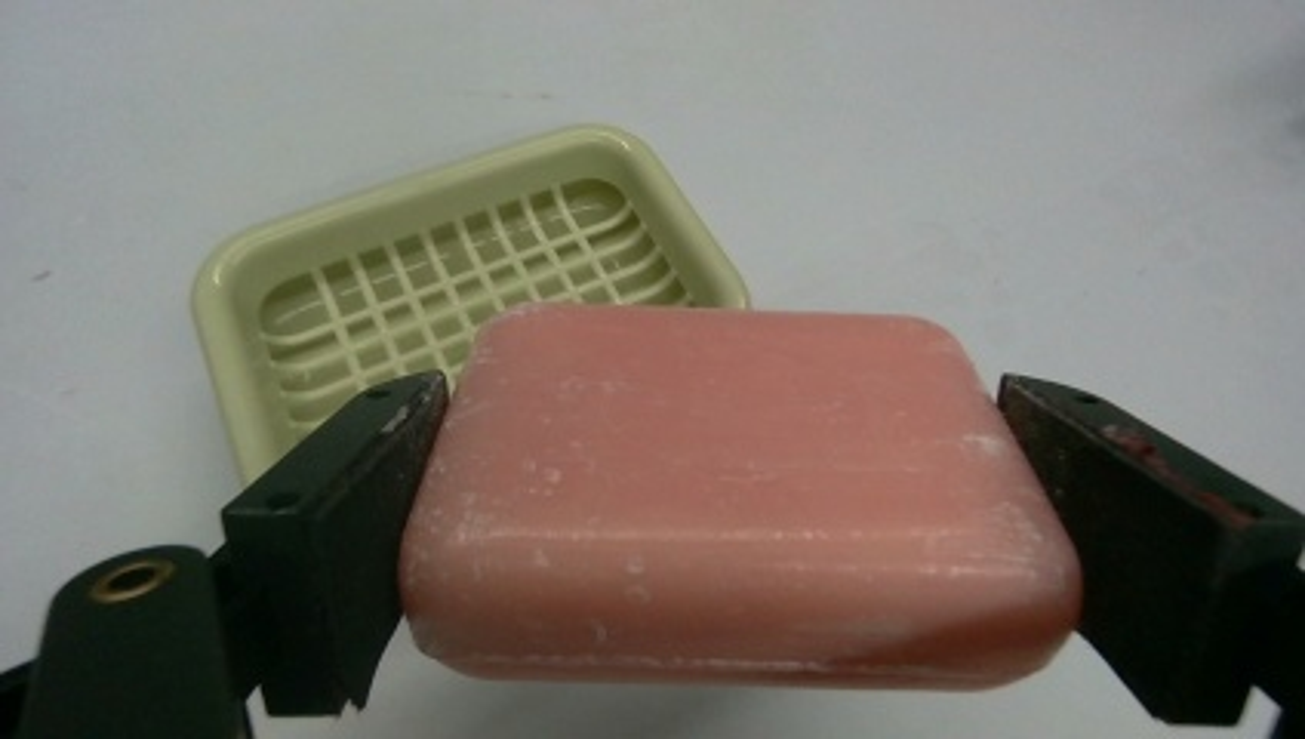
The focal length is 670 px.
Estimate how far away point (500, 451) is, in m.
0.08
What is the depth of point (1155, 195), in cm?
24.2
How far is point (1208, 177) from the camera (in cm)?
24.9
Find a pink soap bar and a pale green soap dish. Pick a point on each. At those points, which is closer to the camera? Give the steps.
Pink soap bar: pixel (740, 494), depth ≈ 7.3 cm
Pale green soap dish: pixel (463, 278), depth ≈ 18.1 cm
Compare the depths: 7.3 < 18.1
Answer: pink soap bar
